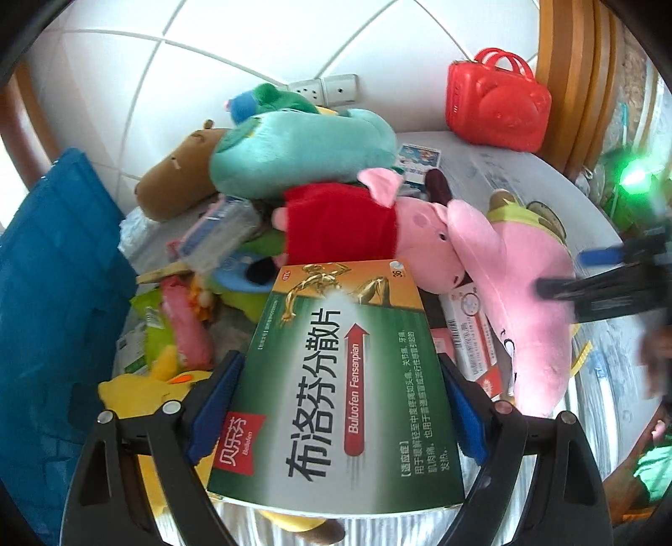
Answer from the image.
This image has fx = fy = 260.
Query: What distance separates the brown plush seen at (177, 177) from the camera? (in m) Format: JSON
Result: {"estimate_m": 0.434}
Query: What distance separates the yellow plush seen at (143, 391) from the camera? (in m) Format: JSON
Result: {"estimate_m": 0.191}
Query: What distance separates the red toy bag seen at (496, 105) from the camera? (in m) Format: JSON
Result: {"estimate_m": 0.429}
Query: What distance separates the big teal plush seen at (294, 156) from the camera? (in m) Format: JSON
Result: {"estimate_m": 0.226}
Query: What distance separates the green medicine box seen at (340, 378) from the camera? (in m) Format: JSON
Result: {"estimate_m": 0.095}
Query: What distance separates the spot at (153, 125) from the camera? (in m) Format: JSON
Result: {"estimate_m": 0.468}
